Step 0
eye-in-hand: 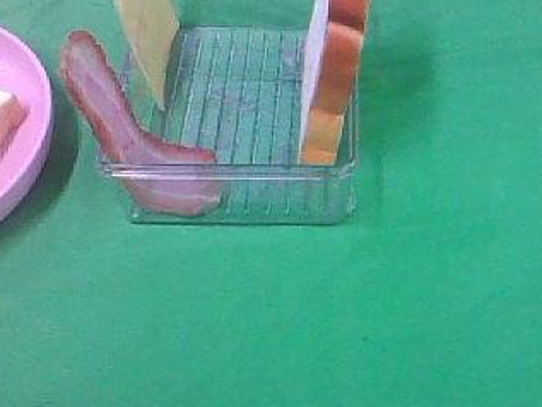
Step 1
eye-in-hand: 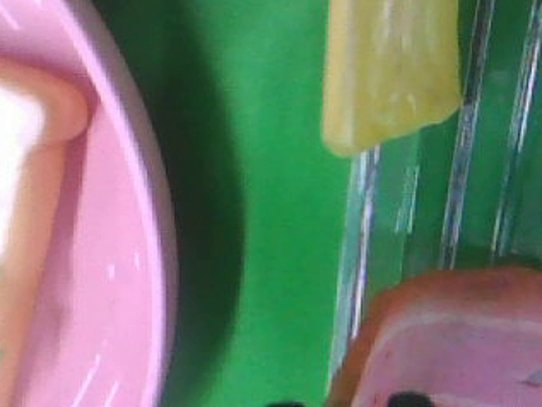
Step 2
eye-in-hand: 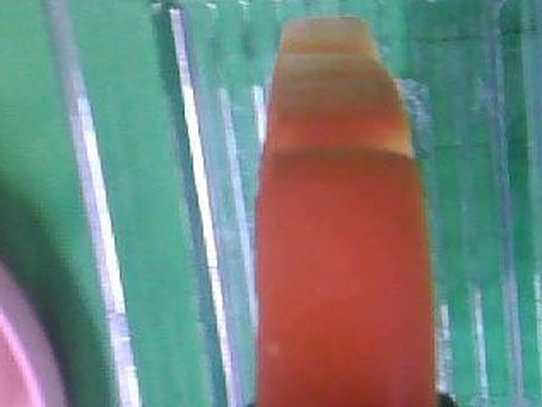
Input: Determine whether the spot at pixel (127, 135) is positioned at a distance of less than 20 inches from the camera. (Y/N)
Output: Y.
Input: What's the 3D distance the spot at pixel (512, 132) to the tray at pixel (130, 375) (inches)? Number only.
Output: 5.4
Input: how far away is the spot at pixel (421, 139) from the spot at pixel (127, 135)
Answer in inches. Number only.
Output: 3.6
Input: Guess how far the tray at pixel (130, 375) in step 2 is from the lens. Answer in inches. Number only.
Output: 10.3
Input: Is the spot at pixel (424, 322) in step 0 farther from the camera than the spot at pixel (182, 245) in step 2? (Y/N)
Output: Y.
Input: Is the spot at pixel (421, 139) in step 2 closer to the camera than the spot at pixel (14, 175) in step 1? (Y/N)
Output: N.
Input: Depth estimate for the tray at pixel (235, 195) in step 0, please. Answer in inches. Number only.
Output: 18.0
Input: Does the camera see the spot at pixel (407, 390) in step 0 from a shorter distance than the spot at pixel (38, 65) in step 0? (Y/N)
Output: Y.
